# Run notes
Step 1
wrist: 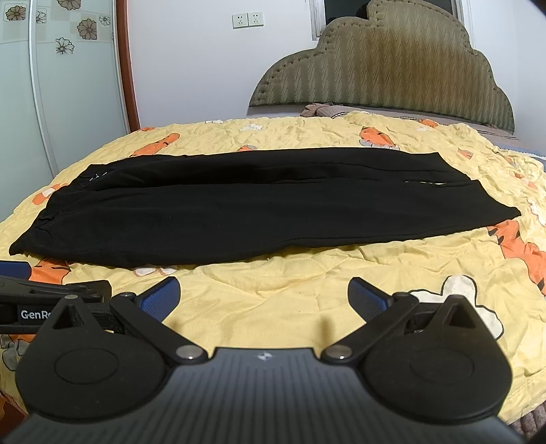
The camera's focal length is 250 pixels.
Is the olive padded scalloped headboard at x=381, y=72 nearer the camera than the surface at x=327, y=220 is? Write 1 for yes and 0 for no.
0
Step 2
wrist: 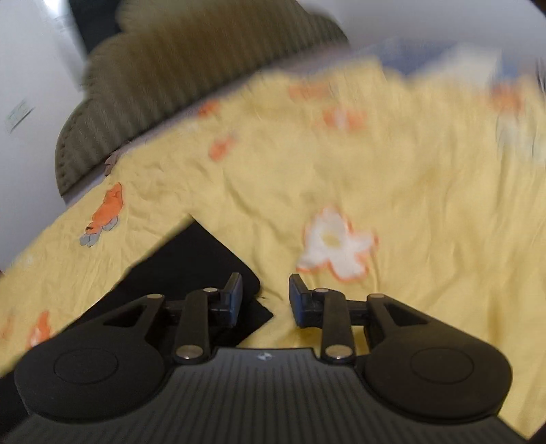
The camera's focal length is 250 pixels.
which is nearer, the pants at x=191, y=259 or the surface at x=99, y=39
the pants at x=191, y=259
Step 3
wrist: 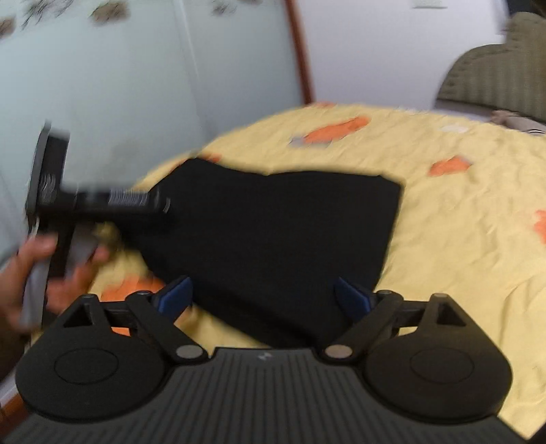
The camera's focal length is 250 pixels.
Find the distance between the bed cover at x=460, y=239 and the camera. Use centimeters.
~18.5 cm
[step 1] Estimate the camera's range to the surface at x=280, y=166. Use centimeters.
~36.0 cm
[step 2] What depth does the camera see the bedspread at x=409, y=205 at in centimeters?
~18.5 cm
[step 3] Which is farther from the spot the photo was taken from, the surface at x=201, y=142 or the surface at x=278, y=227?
the surface at x=201, y=142
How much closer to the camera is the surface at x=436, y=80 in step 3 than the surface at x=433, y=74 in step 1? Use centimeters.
23.0 cm
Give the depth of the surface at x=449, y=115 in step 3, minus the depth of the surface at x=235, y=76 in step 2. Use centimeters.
-67.1 cm
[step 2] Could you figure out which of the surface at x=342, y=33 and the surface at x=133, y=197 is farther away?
the surface at x=342, y=33
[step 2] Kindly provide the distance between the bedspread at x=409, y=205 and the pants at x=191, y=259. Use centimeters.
~19.6 cm
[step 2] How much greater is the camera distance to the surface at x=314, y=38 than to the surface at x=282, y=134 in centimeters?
~91.3 cm
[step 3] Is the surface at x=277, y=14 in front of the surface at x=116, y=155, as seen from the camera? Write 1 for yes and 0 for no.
0
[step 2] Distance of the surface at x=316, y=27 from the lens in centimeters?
~124.6 cm
